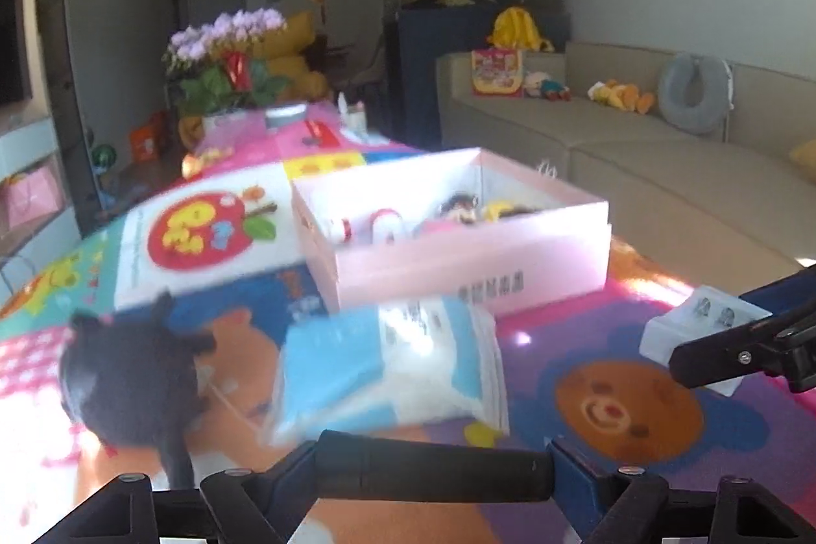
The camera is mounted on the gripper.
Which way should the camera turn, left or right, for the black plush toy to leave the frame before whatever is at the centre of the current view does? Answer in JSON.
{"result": "right"}
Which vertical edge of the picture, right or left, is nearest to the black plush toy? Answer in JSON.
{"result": "left"}
